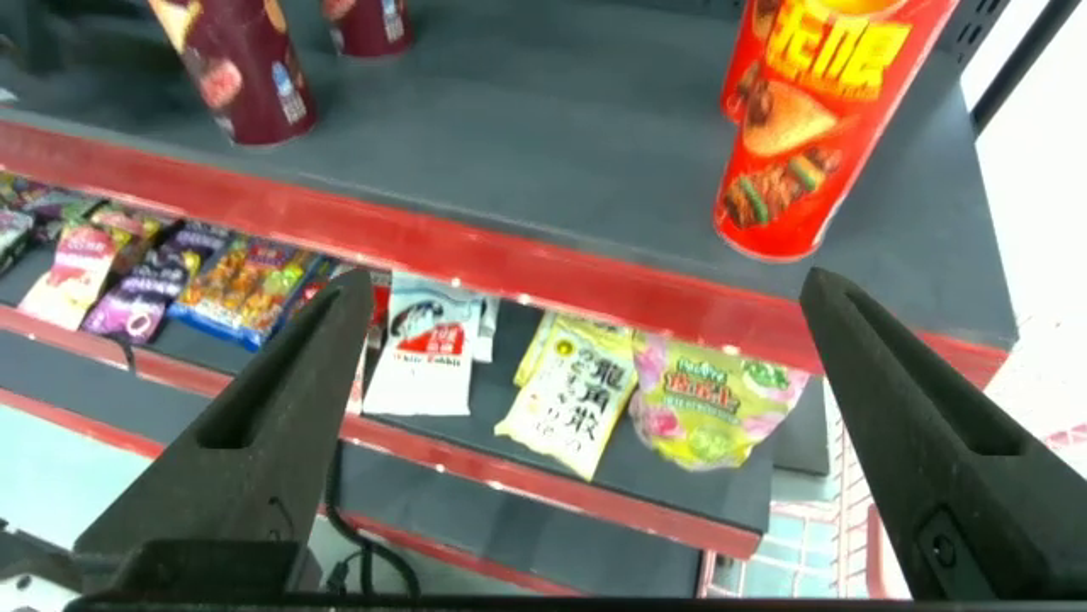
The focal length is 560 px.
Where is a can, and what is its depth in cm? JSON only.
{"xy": [225, 33], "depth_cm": 31.8}
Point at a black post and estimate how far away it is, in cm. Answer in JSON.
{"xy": [997, 87], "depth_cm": 62.1}
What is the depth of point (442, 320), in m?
0.732
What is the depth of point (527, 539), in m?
0.983
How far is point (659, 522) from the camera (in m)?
0.654
